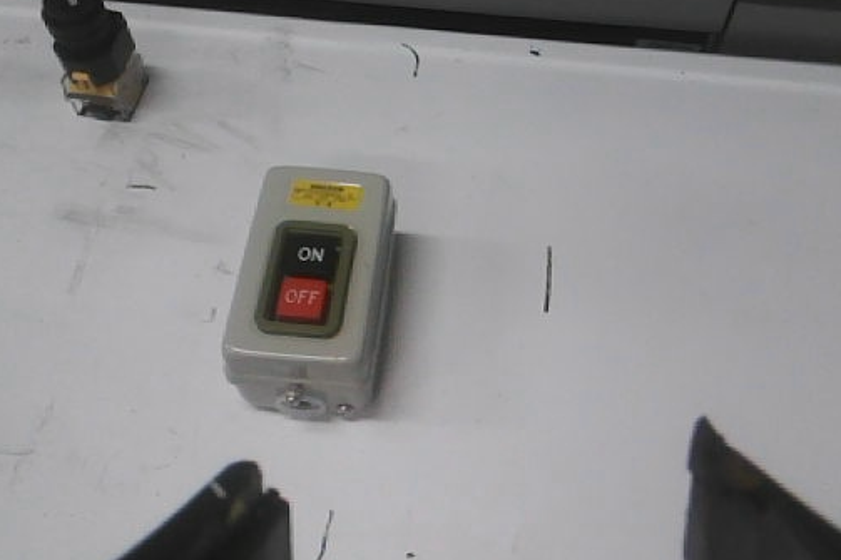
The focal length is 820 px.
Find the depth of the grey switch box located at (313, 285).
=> It's roughly 12.7 inches from the lens.
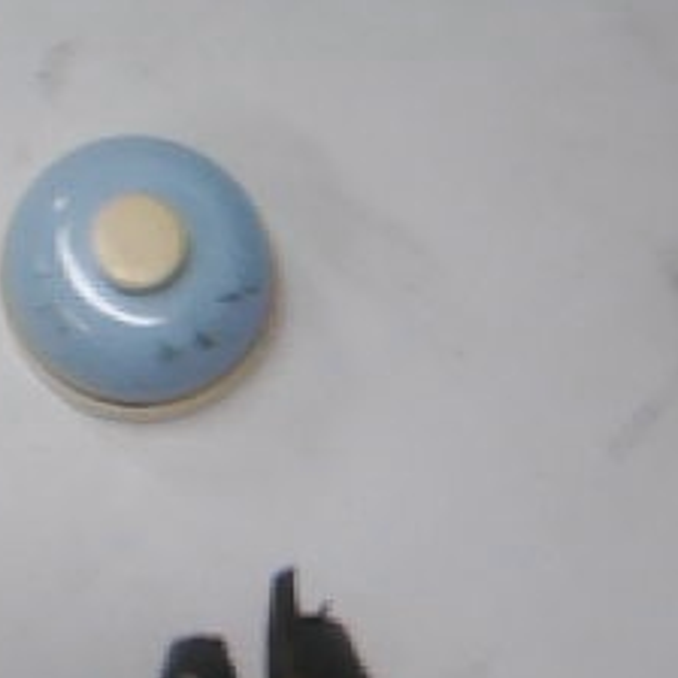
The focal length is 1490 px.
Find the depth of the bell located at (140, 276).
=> It's roughly 11.7 inches from the lens.
